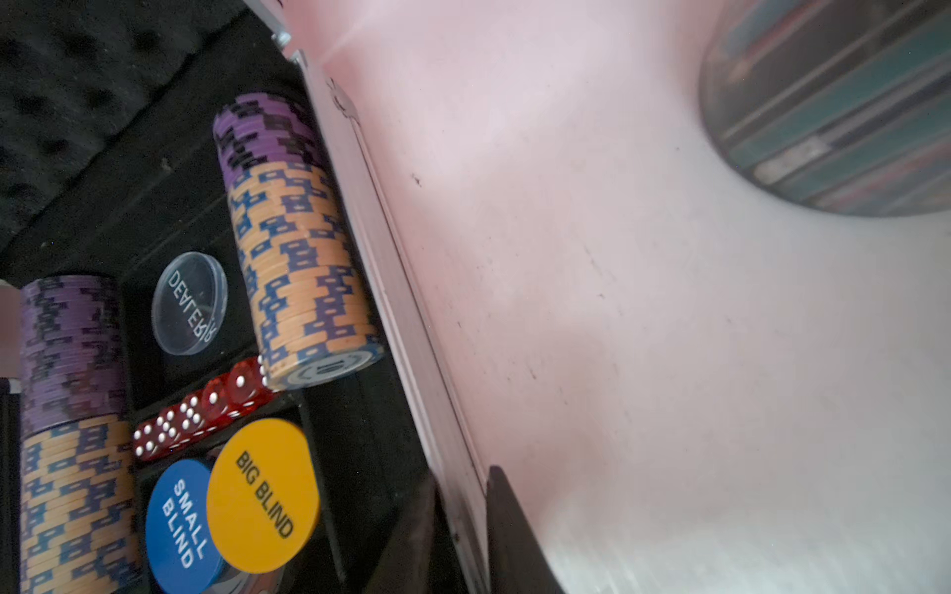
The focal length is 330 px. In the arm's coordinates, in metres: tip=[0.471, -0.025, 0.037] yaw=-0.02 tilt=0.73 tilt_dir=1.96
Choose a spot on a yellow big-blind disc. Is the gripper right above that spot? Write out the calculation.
Yellow big-blind disc: pixel (262, 489)
Going straight down, the gripper lands at: (463, 486)
Offset right in the picture ~ -0.078 m
Offset up in the picture ~ -0.011 m
Picture right, in the arm's axes = (cos(yaw), sin(yaw)) = (cos(-0.02), sin(-0.02)) = (1.000, -0.020)
Picture up, in the arm's axes = (-sin(yaw), cos(yaw)) = (0.020, 1.000)
Move = offset right * picture right + offset up * picture up = -0.078 * (1.000, -0.020) + (-0.011) * (0.020, 1.000) = (-0.078, -0.009) m
Target = tip + move = (0.471, -0.025) + (-0.078, -0.009) = (0.393, -0.034) m
Length of the move = sqrt((-0.078)**2 + (-0.009)**2) = 0.079 m
Lined up (within 0.02 m)? 0.079 >= 0.02, so no
